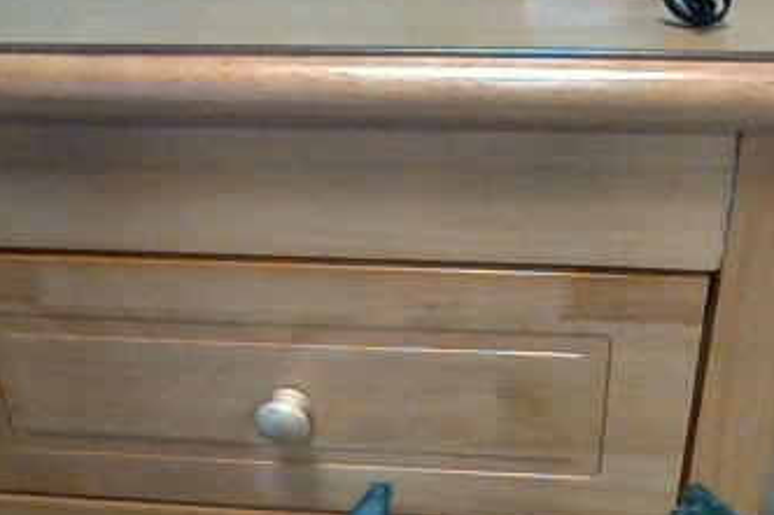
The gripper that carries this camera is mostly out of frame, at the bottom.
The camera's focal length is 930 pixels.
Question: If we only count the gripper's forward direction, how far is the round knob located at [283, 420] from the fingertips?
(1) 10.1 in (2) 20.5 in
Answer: (1) 10.1 in

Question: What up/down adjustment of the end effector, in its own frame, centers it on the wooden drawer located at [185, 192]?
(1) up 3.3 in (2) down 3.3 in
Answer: (2) down 3.3 in

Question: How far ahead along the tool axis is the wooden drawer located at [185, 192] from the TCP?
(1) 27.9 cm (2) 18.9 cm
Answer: (1) 27.9 cm

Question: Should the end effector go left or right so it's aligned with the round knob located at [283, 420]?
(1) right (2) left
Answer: (2) left

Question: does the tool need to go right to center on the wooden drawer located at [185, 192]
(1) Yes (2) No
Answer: (2) No

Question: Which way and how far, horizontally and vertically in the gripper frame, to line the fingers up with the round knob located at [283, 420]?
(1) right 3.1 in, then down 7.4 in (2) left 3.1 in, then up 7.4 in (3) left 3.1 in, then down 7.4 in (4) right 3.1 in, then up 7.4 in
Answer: (3) left 3.1 in, then down 7.4 in

